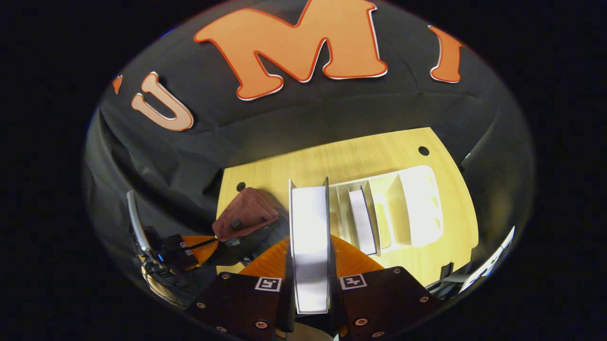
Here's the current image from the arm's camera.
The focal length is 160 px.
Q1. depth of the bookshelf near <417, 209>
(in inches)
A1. The camera is 11.8 in from the bookshelf near <417, 209>.

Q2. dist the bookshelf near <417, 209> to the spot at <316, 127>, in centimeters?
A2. Roughly 42.2 cm.

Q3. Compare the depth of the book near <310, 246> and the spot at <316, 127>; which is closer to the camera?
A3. Closer: the book near <310, 246>

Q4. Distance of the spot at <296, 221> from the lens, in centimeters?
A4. Its depth is about 12.1 cm.

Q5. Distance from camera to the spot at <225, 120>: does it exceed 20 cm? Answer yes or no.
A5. yes

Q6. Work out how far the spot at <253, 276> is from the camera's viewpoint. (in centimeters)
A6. That's 6.8 cm.

